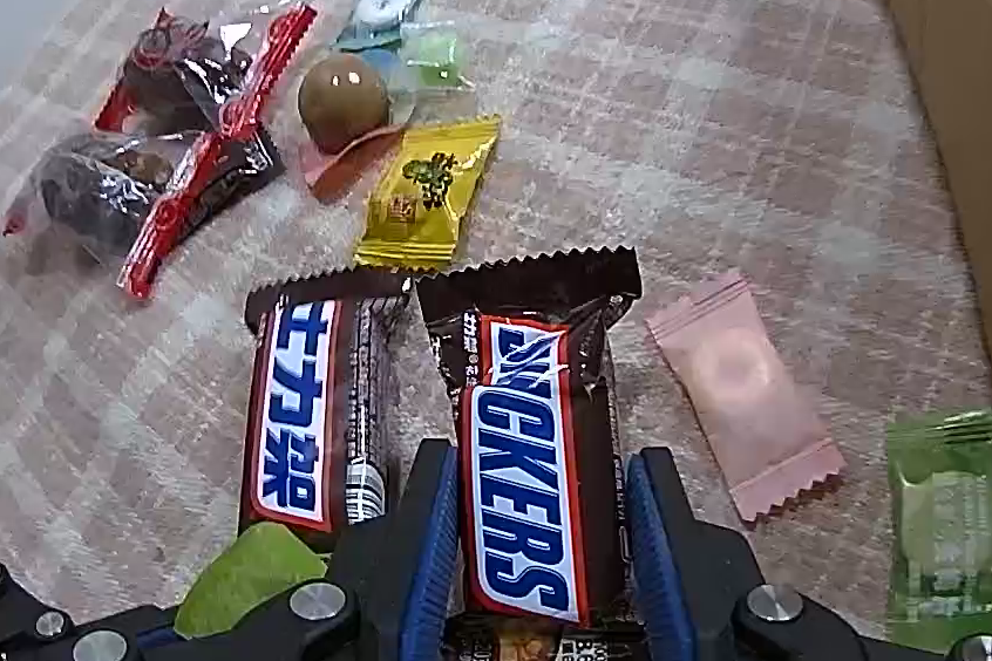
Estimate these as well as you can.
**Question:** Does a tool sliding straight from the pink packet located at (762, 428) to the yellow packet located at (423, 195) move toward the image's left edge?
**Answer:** yes

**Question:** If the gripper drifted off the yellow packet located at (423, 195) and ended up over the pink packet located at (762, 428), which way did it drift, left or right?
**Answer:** right

